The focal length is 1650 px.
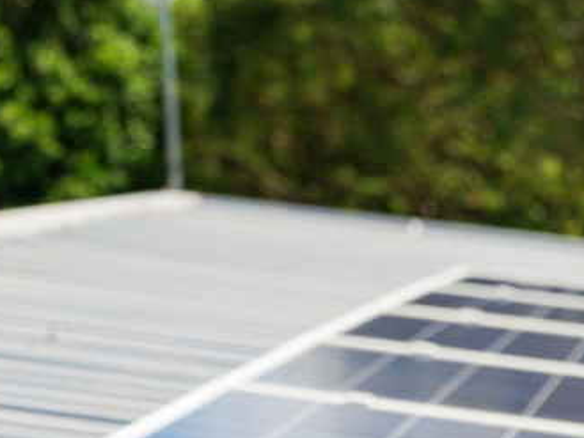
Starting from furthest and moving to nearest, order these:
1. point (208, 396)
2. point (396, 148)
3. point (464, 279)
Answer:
point (396, 148)
point (464, 279)
point (208, 396)

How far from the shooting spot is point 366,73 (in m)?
31.5

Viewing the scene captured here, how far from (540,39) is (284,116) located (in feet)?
20.4

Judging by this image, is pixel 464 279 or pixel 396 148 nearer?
pixel 464 279

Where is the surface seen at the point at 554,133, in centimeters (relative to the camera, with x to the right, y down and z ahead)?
(449, -149, 3007)

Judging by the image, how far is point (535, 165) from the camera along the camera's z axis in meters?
32.6

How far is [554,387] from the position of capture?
5783 millimetres

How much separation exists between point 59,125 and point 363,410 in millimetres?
29425

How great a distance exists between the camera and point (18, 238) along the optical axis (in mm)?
10594

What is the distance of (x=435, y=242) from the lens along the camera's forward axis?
13.4m

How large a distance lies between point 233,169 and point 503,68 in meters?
7.23

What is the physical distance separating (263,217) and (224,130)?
64.4ft

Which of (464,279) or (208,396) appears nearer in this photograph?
(208,396)

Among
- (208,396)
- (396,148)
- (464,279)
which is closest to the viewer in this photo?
(208,396)

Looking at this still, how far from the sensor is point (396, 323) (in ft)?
24.5

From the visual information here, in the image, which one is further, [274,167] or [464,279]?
[274,167]

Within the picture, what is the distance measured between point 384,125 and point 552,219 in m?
3.59

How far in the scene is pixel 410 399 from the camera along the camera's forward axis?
5242mm

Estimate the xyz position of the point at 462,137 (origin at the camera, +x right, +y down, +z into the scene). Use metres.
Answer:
(3.15, -1.55, 32.34)

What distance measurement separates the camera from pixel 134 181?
116ft

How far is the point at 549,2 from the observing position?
28.3 m

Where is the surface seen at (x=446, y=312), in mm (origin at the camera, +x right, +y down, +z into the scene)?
(711, 443, 8061)

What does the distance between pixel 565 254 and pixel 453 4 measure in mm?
15348
